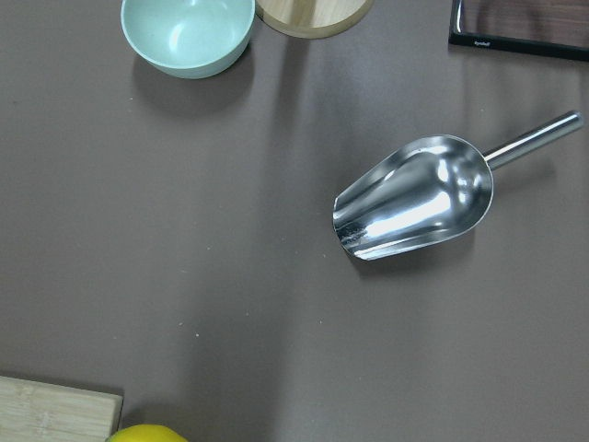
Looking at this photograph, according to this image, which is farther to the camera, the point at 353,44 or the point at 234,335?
the point at 353,44

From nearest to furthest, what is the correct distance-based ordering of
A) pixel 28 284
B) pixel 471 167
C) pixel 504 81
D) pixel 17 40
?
pixel 471 167 → pixel 28 284 → pixel 504 81 → pixel 17 40

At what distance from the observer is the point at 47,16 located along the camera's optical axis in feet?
1.62

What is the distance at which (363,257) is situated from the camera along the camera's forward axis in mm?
407

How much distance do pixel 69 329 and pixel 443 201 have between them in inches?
14.89

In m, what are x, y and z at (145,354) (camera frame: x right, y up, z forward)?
(-0.142, -0.129, 0.404)

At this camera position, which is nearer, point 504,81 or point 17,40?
point 504,81

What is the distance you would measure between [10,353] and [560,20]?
2.151ft

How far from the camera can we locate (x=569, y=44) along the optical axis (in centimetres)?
44.5

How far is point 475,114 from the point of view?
17.53 inches

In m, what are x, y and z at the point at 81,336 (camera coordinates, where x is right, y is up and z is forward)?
(-0.207, -0.113, 0.410)

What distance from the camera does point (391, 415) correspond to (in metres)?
0.38

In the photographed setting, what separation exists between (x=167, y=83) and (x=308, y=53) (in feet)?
0.52

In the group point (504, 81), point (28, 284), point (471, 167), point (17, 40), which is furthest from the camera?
point (17, 40)

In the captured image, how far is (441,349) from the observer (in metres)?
0.39

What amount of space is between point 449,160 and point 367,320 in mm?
169

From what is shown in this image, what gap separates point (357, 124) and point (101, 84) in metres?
0.29

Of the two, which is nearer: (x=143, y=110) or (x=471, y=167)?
(x=471, y=167)

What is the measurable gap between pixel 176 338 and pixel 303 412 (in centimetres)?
13.7

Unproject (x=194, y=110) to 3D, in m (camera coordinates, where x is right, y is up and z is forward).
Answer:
(-0.109, 0.117, 0.460)

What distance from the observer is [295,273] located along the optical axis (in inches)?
16.37

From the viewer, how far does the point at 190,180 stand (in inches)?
17.39

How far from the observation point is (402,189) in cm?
40.0
